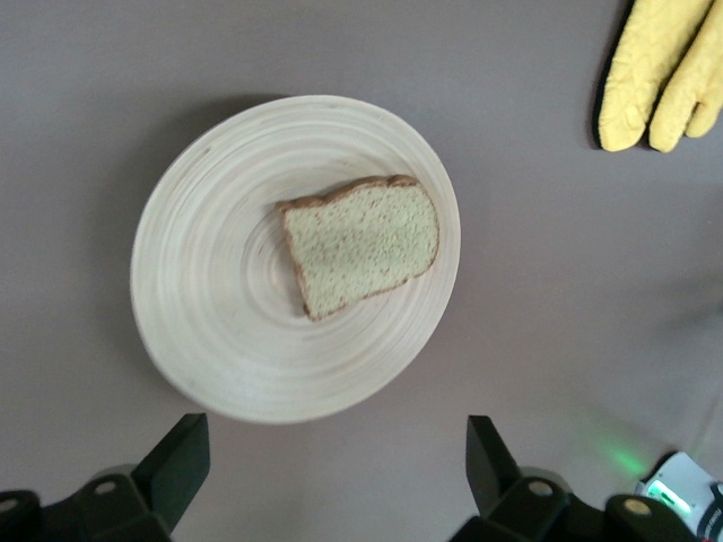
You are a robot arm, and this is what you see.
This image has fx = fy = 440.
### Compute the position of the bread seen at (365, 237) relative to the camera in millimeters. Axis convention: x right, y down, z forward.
0, -35, 403

